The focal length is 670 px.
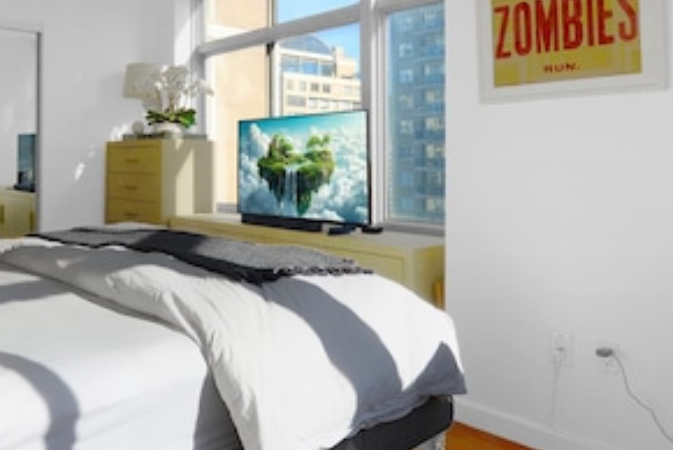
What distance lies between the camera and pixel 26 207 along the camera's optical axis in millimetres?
4705

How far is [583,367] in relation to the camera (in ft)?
9.15

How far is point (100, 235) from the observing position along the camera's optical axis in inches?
105

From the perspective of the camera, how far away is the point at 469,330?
3092 mm

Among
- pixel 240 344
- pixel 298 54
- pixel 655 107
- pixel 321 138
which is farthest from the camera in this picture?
pixel 298 54

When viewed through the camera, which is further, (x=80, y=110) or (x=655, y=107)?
(x=80, y=110)

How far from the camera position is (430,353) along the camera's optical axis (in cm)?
230

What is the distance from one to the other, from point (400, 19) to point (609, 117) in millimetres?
1728

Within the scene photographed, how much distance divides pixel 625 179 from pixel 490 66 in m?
0.67

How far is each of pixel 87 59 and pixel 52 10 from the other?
465mm

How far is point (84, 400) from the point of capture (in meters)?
1.40

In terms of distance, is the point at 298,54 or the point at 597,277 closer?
the point at 597,277

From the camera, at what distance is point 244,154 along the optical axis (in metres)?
4.30

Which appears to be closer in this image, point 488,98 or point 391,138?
point 488,98

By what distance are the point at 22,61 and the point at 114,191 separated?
123 centimetres

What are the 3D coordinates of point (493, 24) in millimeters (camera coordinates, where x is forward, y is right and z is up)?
(2852, 617, 831)

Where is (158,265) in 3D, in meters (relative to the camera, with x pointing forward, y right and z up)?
(2.15, -0.58, -0.13)

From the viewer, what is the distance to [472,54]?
297 cm

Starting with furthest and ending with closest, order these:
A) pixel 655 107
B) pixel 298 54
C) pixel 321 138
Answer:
pixel 298 54
pixel 321 138
pixel 655 107

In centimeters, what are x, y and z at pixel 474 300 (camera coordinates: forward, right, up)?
(307, 55, -30)

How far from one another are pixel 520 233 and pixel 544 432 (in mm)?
761

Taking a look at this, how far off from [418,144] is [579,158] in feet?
4.57

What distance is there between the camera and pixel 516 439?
9.82ft
